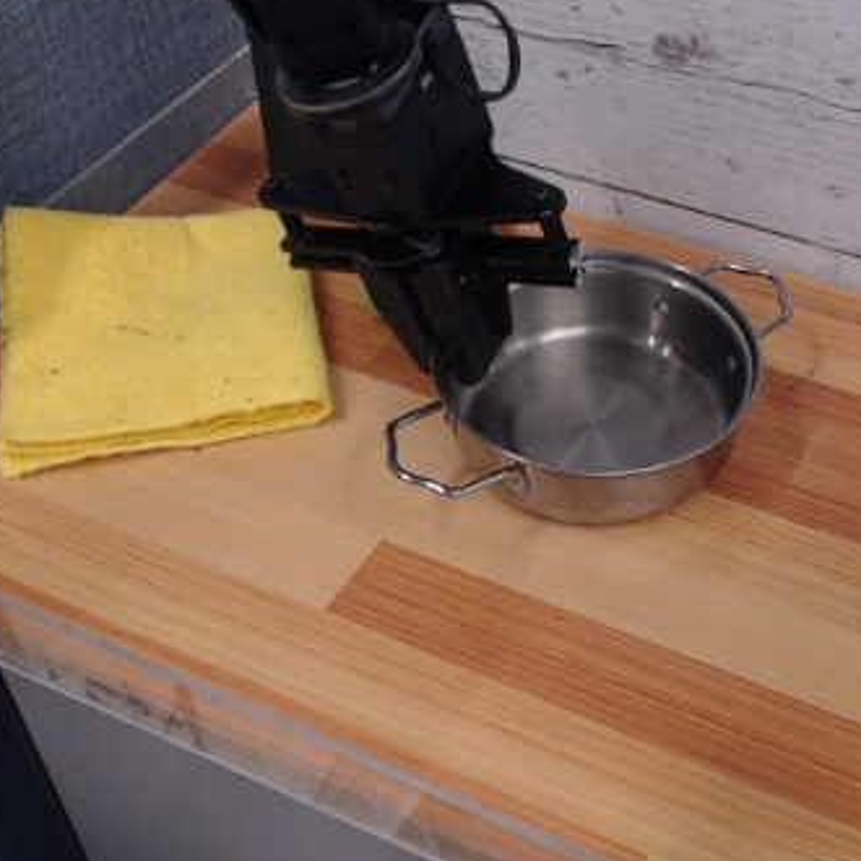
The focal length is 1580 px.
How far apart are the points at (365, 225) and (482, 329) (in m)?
0.047
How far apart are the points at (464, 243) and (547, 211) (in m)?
0.033
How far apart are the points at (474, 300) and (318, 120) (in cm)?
6.9
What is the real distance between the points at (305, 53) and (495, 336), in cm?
11.6
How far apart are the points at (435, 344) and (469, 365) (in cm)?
1.8
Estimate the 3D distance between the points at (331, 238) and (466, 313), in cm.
5.3
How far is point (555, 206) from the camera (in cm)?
43.7
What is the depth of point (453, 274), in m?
0.456
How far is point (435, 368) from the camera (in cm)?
49.9
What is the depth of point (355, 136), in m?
0.432
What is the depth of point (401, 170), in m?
0.436
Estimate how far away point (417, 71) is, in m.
0.424
